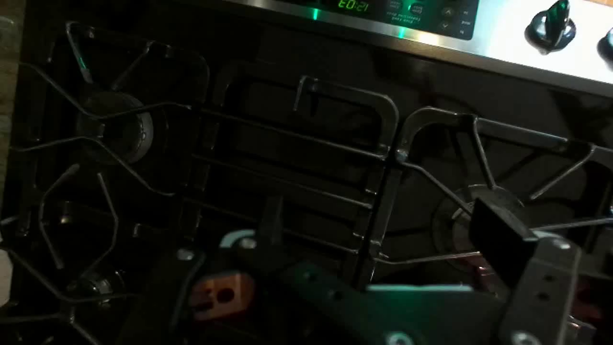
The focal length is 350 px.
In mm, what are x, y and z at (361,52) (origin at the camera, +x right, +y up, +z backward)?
(60, 140, -405)

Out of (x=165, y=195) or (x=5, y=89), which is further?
(x=5, y=89)

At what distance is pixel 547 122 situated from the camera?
0.38 meters

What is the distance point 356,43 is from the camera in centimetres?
40.5

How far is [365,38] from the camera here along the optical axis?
1.315 ft

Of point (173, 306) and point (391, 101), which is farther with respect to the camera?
point (391, 101)

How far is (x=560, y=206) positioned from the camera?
15.18 inches

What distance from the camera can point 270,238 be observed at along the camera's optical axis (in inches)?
4.89

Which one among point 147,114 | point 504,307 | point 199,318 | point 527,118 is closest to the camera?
point 504,307

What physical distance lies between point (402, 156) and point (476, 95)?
10.7cm

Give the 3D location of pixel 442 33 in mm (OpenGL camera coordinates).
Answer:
(150, 158, -395)

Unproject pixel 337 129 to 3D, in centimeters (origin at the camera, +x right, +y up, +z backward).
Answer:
(3.4, 5.3, -41.6)

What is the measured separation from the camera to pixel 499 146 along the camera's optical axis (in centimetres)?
38.8

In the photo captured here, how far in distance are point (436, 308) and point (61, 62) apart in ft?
1.83

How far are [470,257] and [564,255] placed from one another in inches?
11.31

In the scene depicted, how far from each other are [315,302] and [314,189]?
1.077ft

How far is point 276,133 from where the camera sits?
1.388 feet

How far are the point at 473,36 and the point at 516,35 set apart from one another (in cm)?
4.3

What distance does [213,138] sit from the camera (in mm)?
428

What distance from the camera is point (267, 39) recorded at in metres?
0.42

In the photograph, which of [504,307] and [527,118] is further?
[527,118]

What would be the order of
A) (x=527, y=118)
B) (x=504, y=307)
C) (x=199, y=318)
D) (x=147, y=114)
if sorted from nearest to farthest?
(x=504, y=307)
(x=199, y=318)
(x=527, y=118)
(x=147, y=114)

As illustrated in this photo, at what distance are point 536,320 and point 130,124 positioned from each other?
465mm
